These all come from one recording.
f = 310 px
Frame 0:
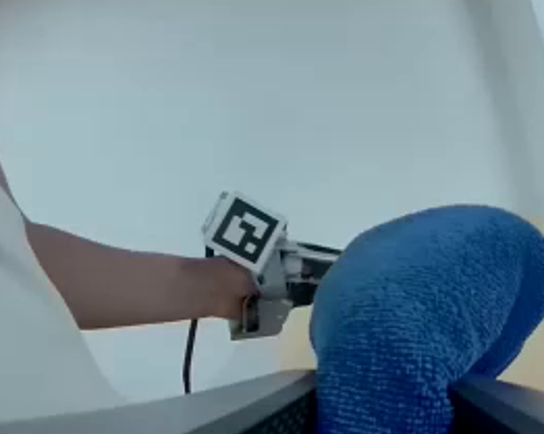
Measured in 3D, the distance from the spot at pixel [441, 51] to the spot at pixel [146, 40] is 119 centimetres.
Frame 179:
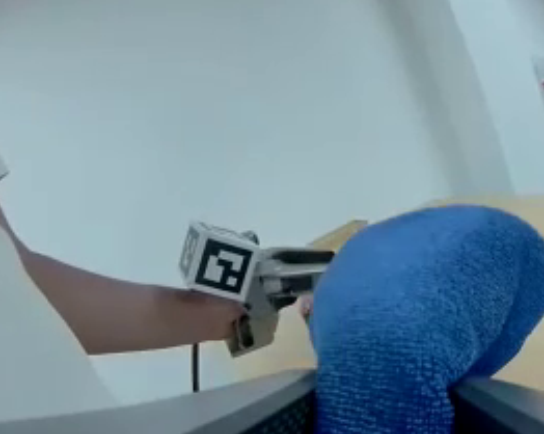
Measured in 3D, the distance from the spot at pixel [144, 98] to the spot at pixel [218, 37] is 35 centimetres.
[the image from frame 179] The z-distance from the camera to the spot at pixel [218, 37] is 115 centimetres.
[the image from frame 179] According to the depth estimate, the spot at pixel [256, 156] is 118 centimetres from the camera.
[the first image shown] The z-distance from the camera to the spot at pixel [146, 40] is 113 centimetres.
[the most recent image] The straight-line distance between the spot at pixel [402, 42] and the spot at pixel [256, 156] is 91 centimetres.
